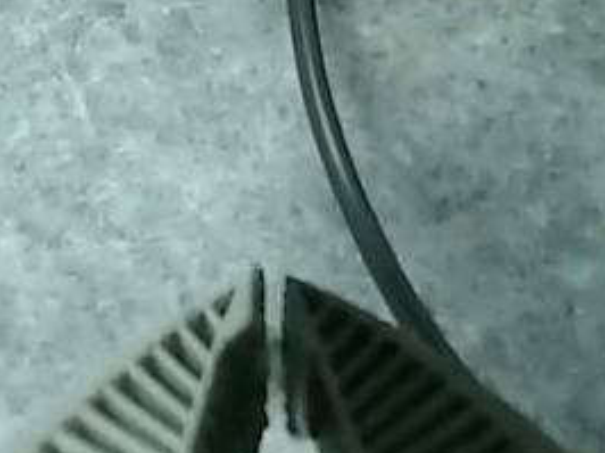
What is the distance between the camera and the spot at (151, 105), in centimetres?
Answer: 15.1 centimetres
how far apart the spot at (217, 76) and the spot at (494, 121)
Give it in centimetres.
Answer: 4.1 centimetres
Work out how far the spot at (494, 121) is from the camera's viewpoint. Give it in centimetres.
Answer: 14.4 centimetres
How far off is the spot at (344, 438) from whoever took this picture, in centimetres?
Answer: 10.1 centimetres
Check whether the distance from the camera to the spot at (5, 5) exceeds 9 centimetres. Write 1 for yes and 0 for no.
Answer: 1
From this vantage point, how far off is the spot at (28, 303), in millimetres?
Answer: 153 millimetres
